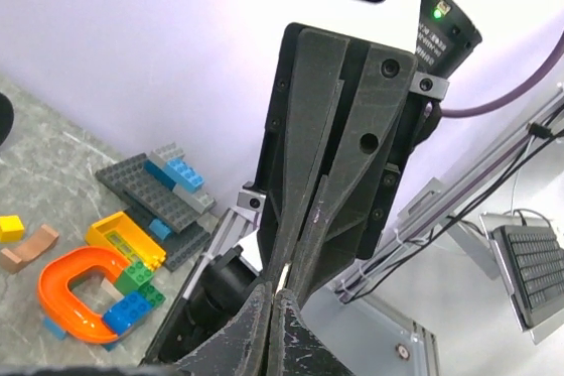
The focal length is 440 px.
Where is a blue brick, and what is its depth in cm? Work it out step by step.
Location: (130, 309)
Opposite edges: (109, 327), (144, 298)
Apparent size = √((144 − 109)² + (327 − 298)²) = 45 px
Physical size ≈ 5.4 cm
Depth = focal length × physical size / apparent size = 440 × 5.4 / 45 = 52.8 cm
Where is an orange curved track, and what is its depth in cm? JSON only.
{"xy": [89, 259], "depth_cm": 57.3}
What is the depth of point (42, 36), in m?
0.74
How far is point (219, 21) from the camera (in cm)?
68.7
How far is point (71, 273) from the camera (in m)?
0.54
